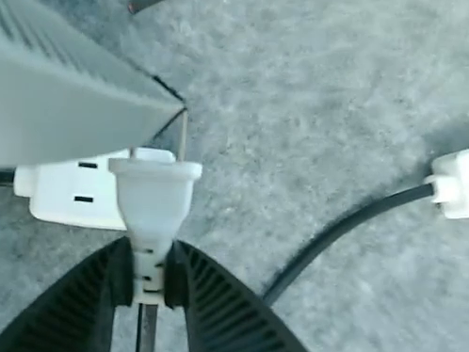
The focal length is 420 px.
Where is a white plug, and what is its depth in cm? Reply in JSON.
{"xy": [451, 180], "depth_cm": 17.7}
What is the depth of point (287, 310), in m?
0.169
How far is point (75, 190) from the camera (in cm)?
15.0
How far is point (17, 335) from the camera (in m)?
0.086
